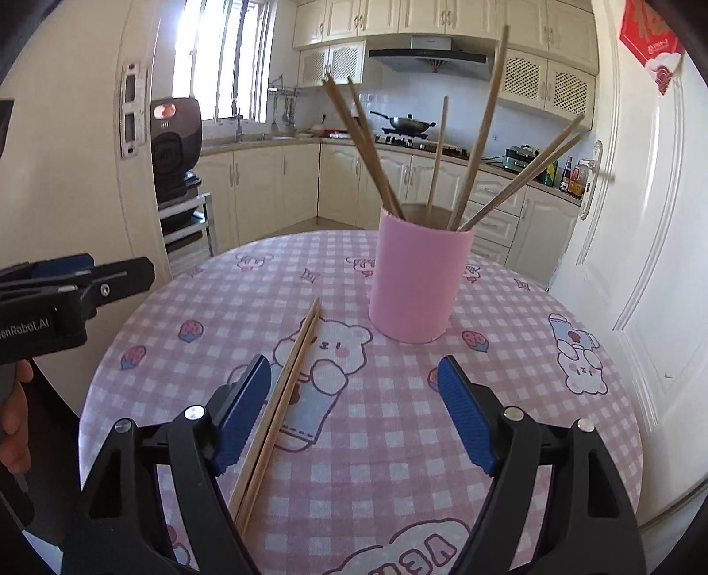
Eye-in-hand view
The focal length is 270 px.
Question: In three-dimensional space, how far apart are the chopstick at (x=242, y=500) and the pink cup at (x=421, y=262) (centimeters)?
Answer: 20.0cm

Question: How wide is the pink cup, for grasping purposes (centimeters)?
Answer: 7.3cm

Question: The pink cup or the chopstick at (x=242, y=500): which one is farther away from the camera?
Answer: The pink cup

